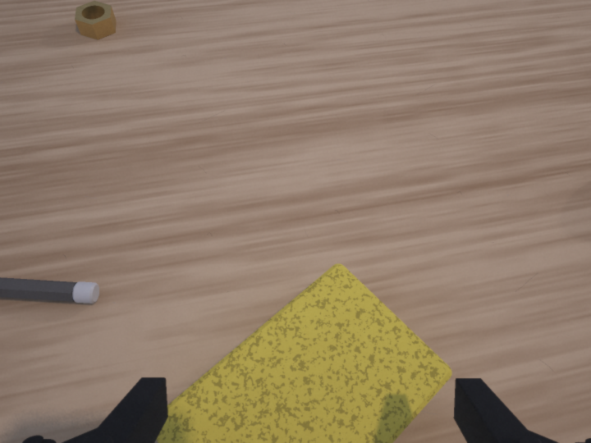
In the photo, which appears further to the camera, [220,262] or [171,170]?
[171,170]

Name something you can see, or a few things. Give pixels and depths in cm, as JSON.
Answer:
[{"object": "sponge", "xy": [314, 375], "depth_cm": 19.0}, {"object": "nut", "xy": [95, 25], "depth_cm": 34.0}]

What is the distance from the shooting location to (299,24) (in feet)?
1.216

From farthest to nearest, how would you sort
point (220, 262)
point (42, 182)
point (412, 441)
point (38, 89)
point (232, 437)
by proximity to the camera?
point (38, 89) → point (42, 182) → point (220, 262) → point (412, 441) → point (232, 437)

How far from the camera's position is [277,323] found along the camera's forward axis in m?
0.201

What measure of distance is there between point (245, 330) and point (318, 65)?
0.210 metres

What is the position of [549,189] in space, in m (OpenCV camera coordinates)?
(0.163, -0.021, 0.294)

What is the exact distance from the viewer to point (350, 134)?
0.311 metres

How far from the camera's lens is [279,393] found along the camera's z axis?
0.609ft

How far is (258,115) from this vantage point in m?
0.317

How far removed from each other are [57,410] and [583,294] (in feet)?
0.917

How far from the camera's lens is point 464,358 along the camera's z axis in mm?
235

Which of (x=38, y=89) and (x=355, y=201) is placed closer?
(x=355, y=201)

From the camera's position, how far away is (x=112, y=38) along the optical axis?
0.351m

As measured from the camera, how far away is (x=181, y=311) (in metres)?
0.241

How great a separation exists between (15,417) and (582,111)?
1.306 feet

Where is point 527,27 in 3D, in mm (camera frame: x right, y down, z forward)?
(194, -162, 382)

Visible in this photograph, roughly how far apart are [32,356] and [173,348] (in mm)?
68
